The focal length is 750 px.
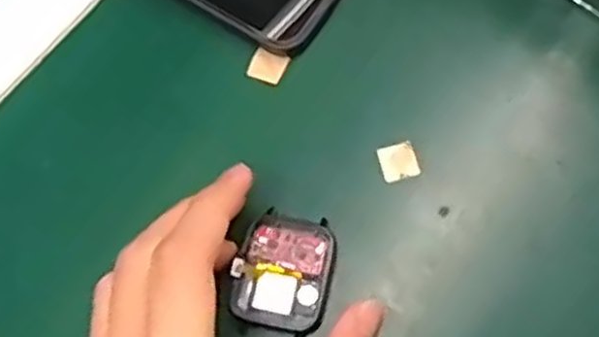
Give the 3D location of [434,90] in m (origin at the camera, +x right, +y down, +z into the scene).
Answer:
(0.061, -0.035, 0.332)

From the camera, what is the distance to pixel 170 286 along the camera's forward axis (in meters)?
0.247

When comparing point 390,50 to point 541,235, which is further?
point 390,50

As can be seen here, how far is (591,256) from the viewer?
30.4 centimetres

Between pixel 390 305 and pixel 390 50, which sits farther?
pixel 390 50

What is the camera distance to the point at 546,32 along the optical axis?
33.4 cm

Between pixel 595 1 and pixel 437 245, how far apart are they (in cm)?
13.4

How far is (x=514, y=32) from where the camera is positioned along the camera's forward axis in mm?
335

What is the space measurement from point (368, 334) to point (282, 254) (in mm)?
48

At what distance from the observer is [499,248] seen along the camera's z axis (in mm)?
309

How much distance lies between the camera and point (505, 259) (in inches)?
12.12

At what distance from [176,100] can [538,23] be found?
0.557ft

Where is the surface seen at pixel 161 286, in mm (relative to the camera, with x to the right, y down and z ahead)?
(-43, 37, 248)

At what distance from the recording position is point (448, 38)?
33.8 cm

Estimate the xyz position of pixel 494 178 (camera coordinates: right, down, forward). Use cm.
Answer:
(8.4, 0.4, 31.6)

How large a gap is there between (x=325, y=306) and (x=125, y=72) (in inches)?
5.59

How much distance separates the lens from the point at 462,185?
316 mm

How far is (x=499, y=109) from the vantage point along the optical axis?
326 mm

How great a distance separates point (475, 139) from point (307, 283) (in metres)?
0.095
